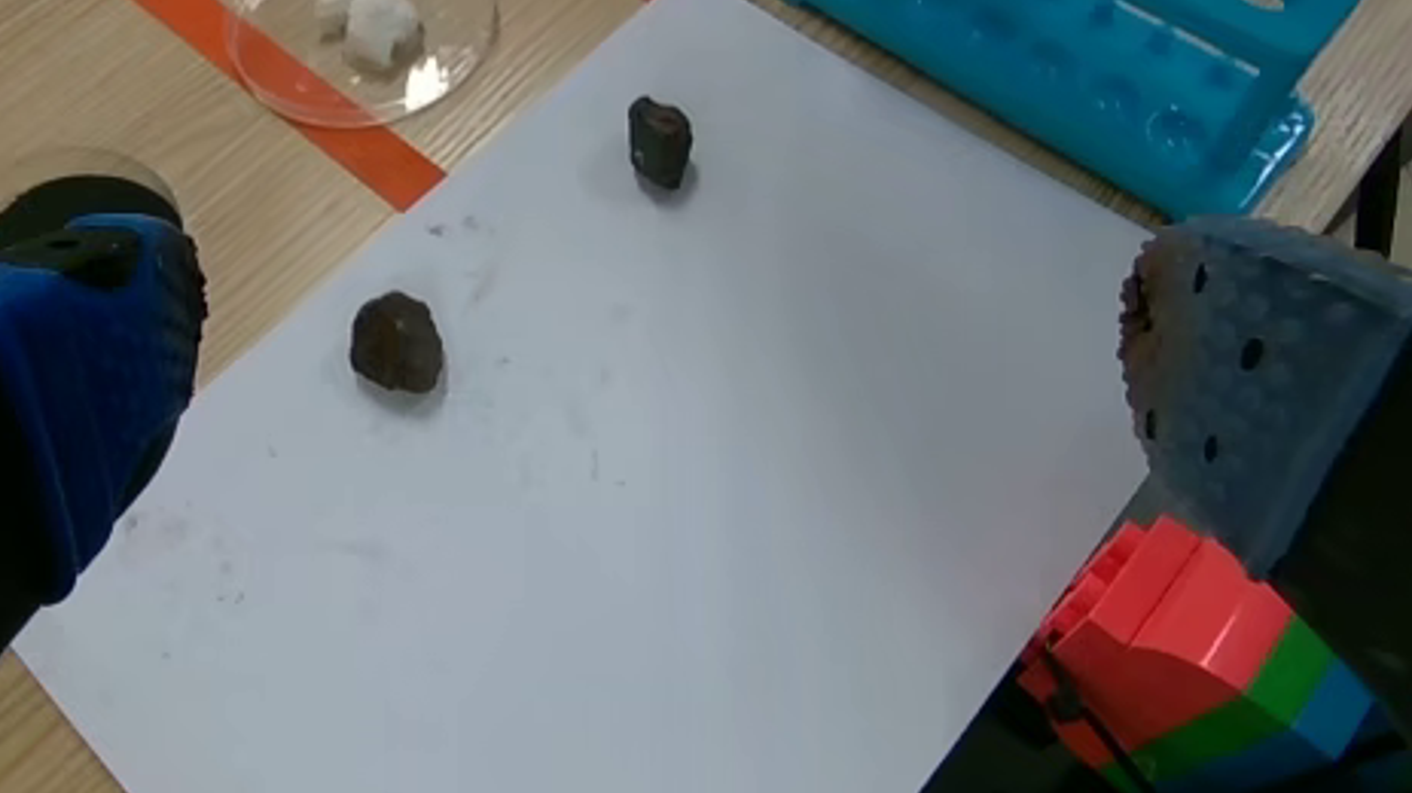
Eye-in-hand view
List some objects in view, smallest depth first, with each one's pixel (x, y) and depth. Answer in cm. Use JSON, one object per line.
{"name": "dark brown rock", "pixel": [394, 340], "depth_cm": 33.0}
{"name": "dark brown rock", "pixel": [660, 135], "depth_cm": 35.3}

